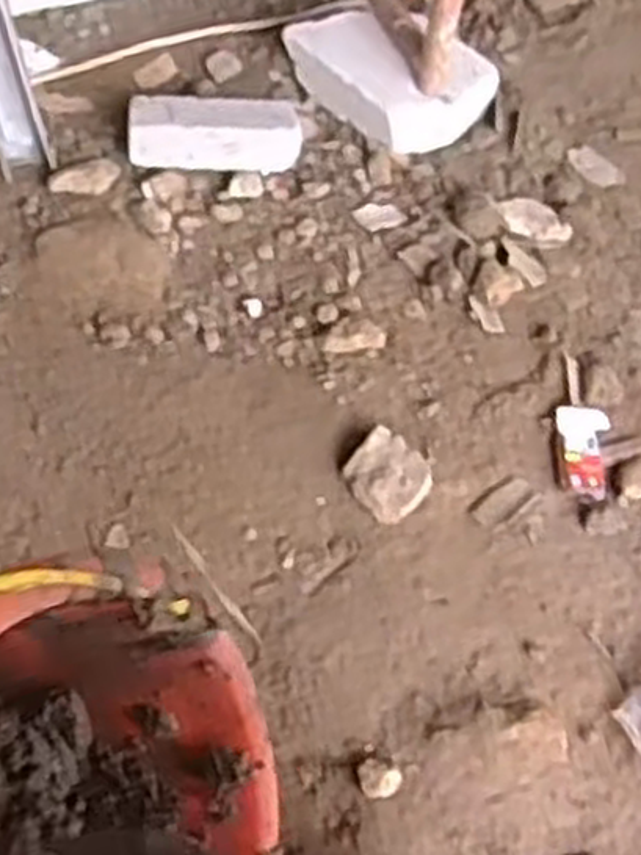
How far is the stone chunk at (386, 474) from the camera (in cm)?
155.5
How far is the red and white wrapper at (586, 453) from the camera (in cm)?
161.4
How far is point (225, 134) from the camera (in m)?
1.781
